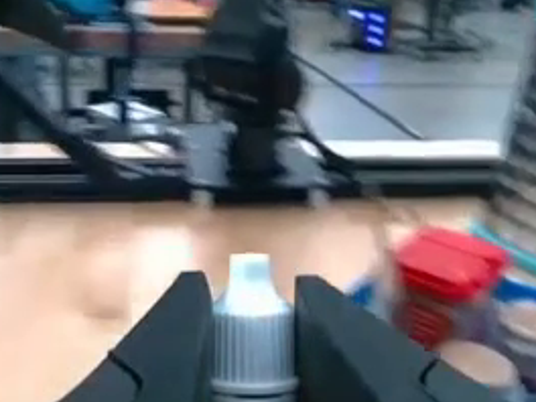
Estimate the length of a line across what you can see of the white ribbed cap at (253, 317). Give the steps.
True size ≈ 2.2 cm
Edge pixels: (253, 254), (253, 394)
Size in pixels = 394 - 254 = 140 px
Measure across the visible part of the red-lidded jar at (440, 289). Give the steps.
True size ≈ 4.5 cm
Edge pixels: (397, 279), (492, 302)
Size in pixels = √((492 - 397)² + (302 - 279)²) = 98 px
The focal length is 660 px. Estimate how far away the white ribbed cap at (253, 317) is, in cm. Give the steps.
Distance = focal length × true size / size in pixels = 660 × 2.2 / 140 = 10.4 cm
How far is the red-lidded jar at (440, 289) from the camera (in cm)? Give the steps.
Distance = focal length × true size / size in pixels = 660 × 4.5 / 98 = 30.3 cm
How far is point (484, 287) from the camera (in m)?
0.30
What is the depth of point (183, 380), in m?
0.07
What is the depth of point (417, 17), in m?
5.17
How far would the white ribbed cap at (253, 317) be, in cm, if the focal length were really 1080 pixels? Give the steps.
Distance = focal length × true size / size in pixels = 1080 × 2.2 / 140 = 17.0 cm
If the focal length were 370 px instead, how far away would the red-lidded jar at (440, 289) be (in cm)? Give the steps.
Distance = focal length × true size / size in pixels = 370 × 4.5 / 98 = 17.0 cm
